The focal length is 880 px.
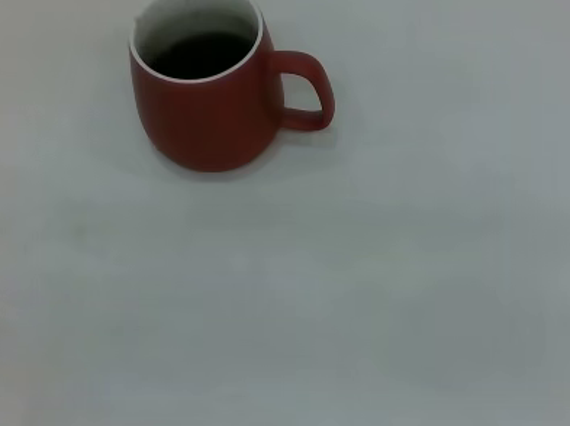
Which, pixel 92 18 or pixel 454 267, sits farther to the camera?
pixel 92 18

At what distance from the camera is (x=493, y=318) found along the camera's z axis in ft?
1.685

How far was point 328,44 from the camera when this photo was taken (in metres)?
0.636

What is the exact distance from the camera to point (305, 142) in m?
0.589

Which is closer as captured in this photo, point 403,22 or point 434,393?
point 434,393

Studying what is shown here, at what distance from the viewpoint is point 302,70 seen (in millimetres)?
530

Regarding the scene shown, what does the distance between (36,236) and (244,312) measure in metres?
0.142

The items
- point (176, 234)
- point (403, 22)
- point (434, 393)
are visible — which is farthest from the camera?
point (403, 22)

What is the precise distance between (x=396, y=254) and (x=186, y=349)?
140mm

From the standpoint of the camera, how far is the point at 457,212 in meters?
0.555

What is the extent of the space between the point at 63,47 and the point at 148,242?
180mm

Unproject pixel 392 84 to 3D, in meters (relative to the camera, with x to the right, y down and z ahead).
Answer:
(0.074, -0.088, 0.614)

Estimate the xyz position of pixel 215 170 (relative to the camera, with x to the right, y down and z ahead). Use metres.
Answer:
(-0.045, -0.027, 0.571)

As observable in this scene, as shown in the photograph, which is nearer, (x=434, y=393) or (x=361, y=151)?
(x=434, y=393)

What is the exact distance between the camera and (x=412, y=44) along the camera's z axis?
2.077 feet

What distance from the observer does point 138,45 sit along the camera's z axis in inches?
21.06

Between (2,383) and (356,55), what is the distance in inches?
12.71

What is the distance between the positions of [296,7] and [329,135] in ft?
0.390

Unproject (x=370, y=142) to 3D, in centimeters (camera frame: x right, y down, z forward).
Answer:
(5.7, -4.6, 58.7)

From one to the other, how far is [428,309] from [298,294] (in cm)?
7.8

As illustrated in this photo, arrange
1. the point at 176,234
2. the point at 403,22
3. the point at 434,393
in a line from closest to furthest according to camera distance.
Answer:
the point at 434,393, the point at 176,234, the point at 403,22

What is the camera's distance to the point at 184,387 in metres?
0.496

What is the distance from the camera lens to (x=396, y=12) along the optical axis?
2.134ft
